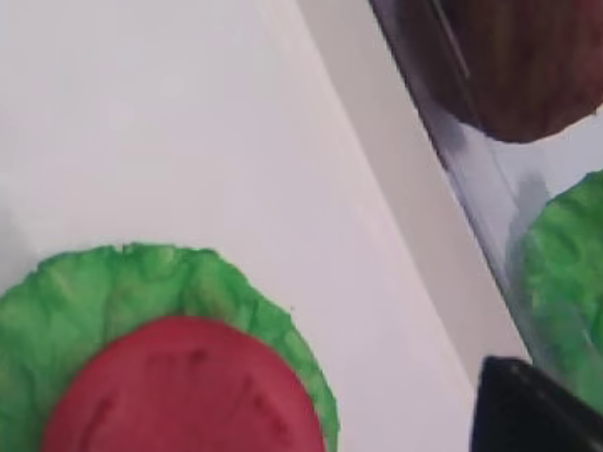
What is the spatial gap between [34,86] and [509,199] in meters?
0.194

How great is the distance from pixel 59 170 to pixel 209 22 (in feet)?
0.242

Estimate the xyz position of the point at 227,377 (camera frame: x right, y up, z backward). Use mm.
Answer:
(-18, -37, -204)

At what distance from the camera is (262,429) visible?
0.668ft

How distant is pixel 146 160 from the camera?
0.824 feet

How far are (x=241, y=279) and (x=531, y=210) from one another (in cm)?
15.6

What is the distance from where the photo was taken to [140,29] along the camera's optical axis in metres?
0.256

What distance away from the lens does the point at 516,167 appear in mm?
348

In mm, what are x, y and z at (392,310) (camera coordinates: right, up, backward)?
(32, -30, -296)

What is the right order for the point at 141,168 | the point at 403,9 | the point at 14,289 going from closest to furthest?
1. the point at 14,289
2. the point at 141,168
3. the point at 403,9

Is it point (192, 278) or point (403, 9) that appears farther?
point (403, 9)

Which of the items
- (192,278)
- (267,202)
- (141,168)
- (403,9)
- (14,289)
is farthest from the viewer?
(403,9)

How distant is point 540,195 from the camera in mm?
352

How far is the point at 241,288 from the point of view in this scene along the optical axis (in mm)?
236

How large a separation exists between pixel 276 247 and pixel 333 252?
23 millimetres

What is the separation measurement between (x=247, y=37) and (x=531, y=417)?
19.5 centimetres

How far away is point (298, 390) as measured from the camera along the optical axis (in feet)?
0.710

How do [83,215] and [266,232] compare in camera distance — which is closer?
[83,215]

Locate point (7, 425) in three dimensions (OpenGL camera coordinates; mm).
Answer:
(-72, -49, -198)

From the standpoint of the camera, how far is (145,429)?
0.193 m

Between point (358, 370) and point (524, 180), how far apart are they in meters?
0.118

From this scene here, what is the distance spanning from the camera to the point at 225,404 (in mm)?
201

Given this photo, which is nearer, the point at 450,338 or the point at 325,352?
the point at 325,352
